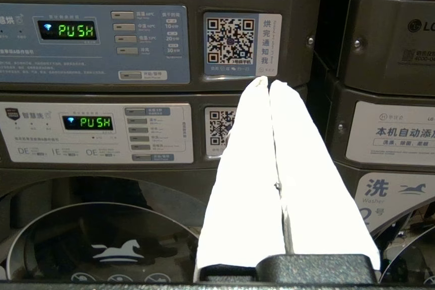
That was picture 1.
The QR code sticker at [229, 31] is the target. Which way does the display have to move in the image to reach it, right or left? Right
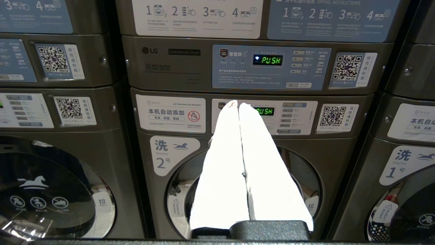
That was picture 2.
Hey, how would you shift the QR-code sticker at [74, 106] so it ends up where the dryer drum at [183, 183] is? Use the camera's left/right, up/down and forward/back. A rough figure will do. 11 in right, 10 in down, 5 in forward
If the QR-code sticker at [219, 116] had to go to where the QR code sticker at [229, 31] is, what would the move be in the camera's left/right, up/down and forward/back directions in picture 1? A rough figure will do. 1 in right, 4 in up, 2 in back
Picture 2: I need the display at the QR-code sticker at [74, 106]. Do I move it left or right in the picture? Left
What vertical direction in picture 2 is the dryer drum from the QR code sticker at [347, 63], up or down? Down
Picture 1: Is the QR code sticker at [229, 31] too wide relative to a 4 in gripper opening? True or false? False
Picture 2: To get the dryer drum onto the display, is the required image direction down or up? Up
